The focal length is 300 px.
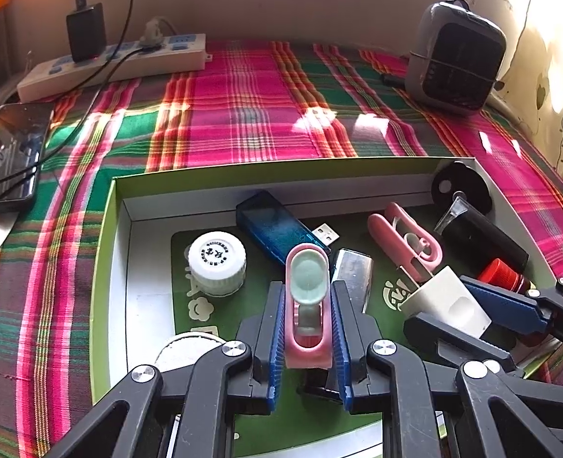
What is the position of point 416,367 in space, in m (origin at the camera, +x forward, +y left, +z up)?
(0.068, -0.035, -0.038)

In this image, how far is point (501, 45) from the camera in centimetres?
22.6

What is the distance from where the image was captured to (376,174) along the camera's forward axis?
0.576 feet

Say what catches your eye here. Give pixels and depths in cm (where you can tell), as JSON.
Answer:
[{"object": "blue USB stick", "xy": [276, 226], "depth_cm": 15.3}, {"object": "pink clip", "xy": [407, 238], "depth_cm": 16.2}, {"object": "small heater", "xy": [455, 59], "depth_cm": 25.2}, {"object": "white round cap", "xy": [217, 257], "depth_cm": 13.4}, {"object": "phone", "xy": [6, 156]}, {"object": "green-rimmed tray", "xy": [112, 223], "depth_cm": 13.0}]

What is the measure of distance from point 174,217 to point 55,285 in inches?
3.33

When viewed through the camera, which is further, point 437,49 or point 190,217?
point 437,49

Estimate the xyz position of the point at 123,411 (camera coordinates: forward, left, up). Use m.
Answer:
(0.057, 0.040, -0.046)

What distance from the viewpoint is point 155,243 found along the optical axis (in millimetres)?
155

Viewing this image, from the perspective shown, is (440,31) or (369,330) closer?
(369,330)

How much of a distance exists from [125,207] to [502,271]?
21.4cm

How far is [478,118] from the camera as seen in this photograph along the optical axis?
0.328m

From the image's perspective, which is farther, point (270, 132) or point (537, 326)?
point (270, 132)

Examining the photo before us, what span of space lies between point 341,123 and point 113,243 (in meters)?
0.208

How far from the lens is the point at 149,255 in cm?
15.1

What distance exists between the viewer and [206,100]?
254mm

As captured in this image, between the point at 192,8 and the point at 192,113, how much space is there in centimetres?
24.3

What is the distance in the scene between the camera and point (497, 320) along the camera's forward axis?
120 mm

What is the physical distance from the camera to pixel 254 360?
0.250 ft
